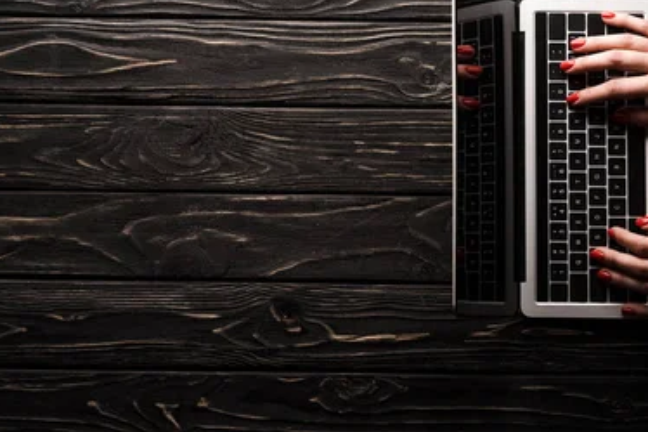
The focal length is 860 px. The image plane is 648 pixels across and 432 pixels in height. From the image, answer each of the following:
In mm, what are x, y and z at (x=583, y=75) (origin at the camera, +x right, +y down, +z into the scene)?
(357, -194, 1190)

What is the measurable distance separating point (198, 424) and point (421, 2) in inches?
26.8

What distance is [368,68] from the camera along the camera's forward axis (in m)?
1.23

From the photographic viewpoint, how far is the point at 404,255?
123 centimetres

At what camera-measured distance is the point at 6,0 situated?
1211 mm

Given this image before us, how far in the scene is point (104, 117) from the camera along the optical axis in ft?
3.98

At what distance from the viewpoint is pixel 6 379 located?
120cm

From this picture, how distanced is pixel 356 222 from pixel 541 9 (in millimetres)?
396

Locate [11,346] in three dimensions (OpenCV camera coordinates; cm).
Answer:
(-44, 18, 120)

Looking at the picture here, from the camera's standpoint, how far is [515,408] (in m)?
1.23

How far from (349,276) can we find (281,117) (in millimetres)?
247

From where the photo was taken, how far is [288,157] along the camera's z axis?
1.23 metres

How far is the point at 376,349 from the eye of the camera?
1227 millimetres

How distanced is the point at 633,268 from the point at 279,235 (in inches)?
18.9

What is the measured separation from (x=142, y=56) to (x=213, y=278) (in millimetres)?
334

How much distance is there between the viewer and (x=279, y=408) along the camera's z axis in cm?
122

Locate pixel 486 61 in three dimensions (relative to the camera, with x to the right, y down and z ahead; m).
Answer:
(0.21, -0.20, 1.14)

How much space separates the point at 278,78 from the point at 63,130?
1.04ft
